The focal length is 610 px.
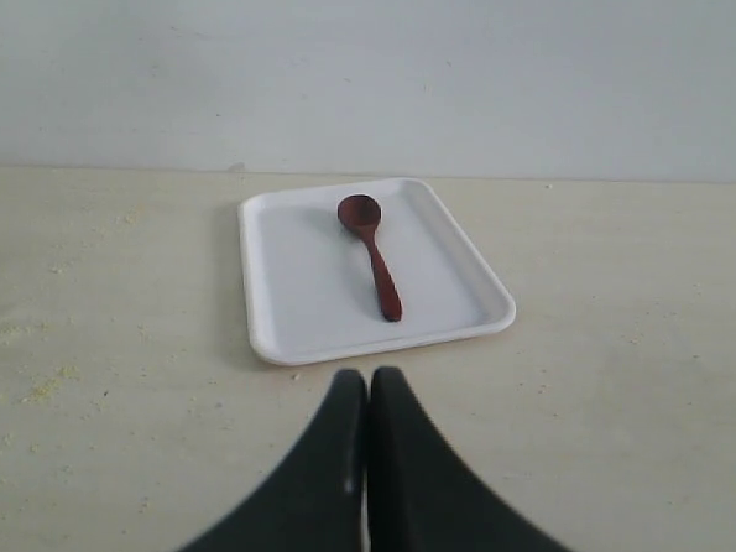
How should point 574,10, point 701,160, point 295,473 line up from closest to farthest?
point 295,473 → point 574,10 → point 701,160

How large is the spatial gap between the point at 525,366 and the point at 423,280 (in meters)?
0.12

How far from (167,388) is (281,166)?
337mm

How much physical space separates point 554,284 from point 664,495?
20.0cm

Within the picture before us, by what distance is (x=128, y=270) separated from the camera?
1.719 feet

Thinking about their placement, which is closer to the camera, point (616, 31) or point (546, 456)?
point (546, 456)

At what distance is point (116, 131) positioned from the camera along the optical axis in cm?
66.9

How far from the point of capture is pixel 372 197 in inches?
24.69

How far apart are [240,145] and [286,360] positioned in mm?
333

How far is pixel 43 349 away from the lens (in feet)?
1.45

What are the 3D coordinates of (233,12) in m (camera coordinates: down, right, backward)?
(-0.253, -0.130, -0.581)

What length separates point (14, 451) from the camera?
1.202ft

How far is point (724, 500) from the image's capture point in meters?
0.33

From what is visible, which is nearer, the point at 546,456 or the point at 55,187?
the point at 546,456

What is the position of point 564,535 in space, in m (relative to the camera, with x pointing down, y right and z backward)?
(0.129, 0.098, -0.314)

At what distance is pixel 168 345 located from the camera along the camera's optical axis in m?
0.44

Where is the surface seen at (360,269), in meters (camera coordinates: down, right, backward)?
(-0.006, -0.006, -0.518)

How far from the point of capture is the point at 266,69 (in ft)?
2.01

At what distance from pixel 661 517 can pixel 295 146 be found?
1.608 feet

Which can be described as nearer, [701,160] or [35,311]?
[35,311]

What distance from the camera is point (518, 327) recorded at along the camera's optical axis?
45.2cm

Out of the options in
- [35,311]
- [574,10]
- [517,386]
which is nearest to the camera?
[517,386]

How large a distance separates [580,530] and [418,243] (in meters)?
0.29
